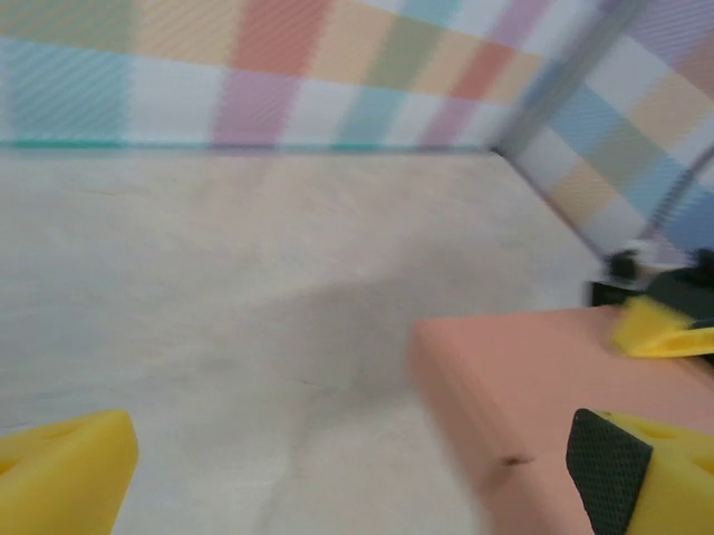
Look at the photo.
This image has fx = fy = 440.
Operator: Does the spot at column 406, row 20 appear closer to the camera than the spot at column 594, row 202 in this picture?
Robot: yes
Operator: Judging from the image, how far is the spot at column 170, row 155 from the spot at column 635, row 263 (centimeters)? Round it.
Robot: about 42 centimetres
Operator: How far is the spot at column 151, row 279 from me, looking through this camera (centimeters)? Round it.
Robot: about 33 centimetres
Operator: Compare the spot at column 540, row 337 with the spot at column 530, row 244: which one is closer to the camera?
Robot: the spot at column 540, row 337
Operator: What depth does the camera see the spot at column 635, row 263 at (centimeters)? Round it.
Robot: about 34 centimetres
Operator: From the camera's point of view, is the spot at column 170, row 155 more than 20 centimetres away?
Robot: yes
